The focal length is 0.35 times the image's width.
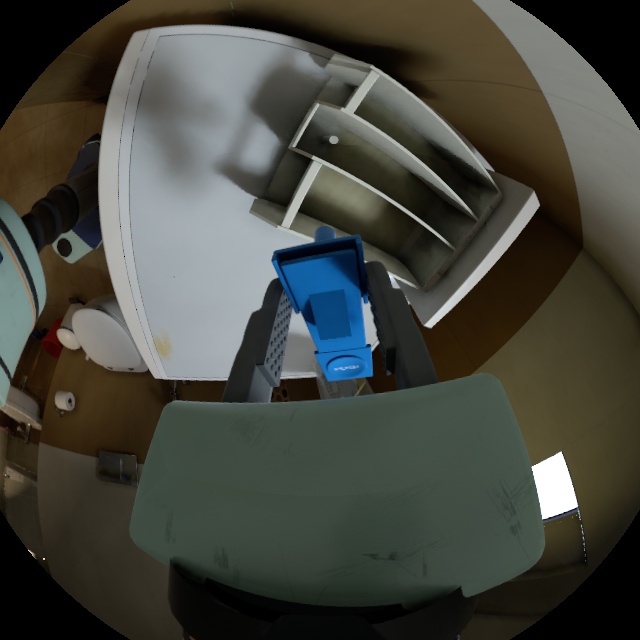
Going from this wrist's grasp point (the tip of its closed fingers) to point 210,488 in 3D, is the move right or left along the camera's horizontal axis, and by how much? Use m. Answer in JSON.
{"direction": "left", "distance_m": 0.025}

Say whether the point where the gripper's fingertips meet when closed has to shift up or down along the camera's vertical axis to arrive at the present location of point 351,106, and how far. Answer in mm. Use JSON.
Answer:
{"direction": "up", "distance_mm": 130}

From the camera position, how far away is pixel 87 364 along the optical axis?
86.1 cm

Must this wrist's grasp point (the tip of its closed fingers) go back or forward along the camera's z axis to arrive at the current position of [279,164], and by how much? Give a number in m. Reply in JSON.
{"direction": "forward", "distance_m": 0.063}

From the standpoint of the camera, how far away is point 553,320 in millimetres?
455

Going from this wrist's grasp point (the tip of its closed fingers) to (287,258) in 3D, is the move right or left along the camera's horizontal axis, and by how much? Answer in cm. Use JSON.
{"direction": "left", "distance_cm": 1.9}

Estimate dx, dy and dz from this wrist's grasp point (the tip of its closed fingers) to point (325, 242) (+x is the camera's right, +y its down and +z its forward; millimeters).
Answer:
(-2, -5, -36)

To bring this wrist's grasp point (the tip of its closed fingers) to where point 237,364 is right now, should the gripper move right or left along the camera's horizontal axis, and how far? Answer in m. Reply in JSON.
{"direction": "left", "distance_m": 0.034}

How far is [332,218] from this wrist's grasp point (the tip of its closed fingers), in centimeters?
14.8

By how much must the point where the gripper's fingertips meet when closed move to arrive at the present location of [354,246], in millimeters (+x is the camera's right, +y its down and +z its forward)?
(11, -3, -35)

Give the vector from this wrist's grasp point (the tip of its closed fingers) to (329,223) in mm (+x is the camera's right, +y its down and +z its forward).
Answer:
(7, -86, 120)

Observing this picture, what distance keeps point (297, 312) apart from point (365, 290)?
0.129ft

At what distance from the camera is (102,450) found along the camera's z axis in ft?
2.04

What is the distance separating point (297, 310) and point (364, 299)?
37 millimetres

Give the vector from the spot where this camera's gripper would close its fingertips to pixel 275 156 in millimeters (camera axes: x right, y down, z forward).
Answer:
(-50, -140, 55)

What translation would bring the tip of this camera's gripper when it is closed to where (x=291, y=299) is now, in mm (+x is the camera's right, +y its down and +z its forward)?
(-19, 19, -15)

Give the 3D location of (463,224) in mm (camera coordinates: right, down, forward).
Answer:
(171, -114, 212)

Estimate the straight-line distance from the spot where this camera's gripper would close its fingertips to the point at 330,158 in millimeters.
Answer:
154

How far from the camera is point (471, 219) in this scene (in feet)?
0.66

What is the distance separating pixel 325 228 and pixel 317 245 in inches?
2.17
